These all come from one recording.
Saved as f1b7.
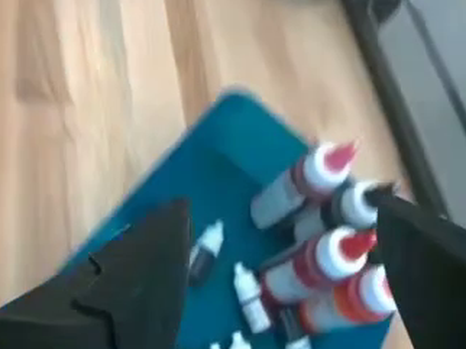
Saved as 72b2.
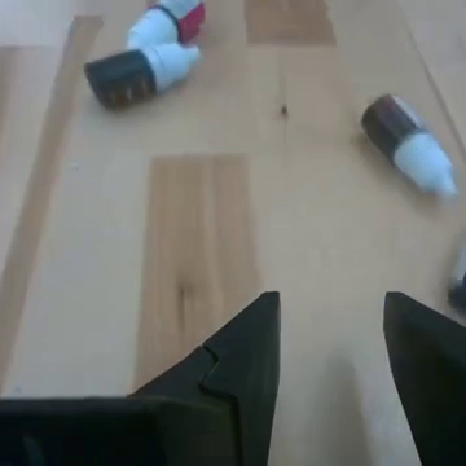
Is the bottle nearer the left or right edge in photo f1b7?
Right.
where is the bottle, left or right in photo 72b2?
Right.
